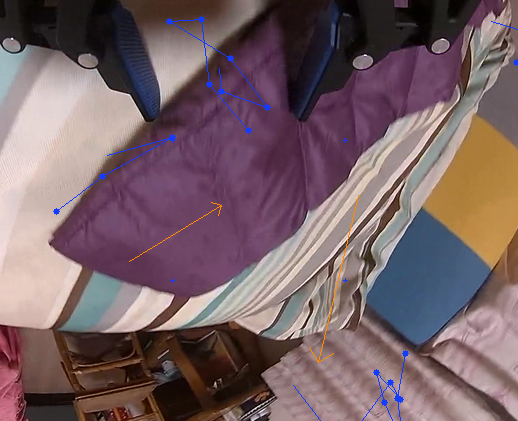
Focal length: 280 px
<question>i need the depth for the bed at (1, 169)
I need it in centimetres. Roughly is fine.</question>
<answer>8 cm.</answer>
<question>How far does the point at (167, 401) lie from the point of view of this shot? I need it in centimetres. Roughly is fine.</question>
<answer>The depth is 116 cm.</answer>
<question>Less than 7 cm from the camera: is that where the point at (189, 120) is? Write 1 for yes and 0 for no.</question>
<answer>0</answer>
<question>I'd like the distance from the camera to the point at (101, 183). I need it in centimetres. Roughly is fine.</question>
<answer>Roughly 11 cm.</answer>
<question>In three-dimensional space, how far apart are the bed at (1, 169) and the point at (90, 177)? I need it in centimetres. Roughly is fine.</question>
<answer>Roughly 5 cm.</answer>
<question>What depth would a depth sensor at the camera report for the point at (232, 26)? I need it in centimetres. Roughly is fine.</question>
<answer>The depth is 11 cm.</answer>
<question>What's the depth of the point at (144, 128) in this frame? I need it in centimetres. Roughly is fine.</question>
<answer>It's about 12 cm away.</answer>
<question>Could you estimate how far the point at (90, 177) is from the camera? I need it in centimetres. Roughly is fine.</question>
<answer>I'd estimate 11 cm.</answer>
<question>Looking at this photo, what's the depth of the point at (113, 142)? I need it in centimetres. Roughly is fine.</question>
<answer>The point at (113, 142) sits about 11 cm away.</answer>
